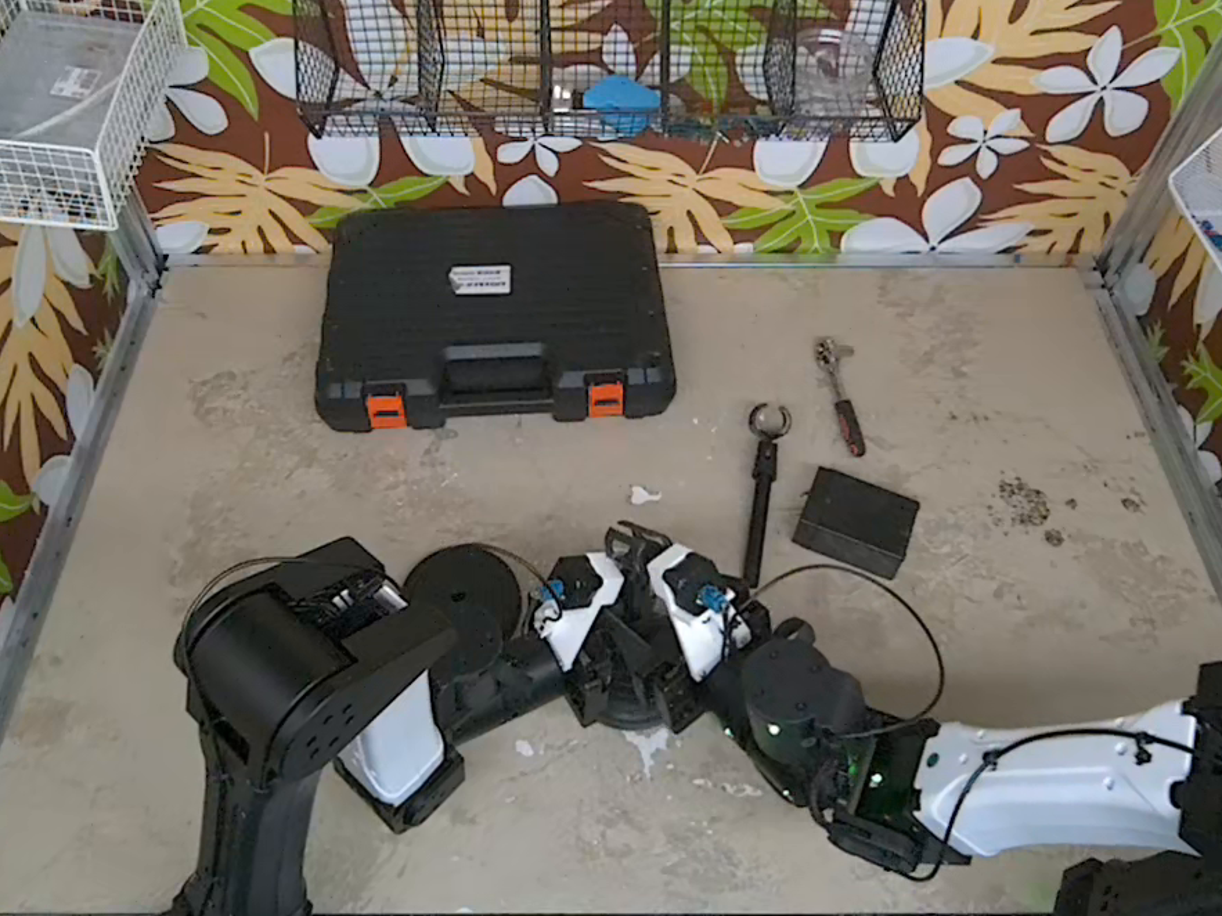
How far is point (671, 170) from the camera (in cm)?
117.1
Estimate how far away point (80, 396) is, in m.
1.14
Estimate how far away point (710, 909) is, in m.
0.79
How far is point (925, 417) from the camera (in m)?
1.09
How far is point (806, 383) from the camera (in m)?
1.12
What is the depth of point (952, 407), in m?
1.10
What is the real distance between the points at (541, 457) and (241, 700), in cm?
57.1
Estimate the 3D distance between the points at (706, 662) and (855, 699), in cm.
13.4
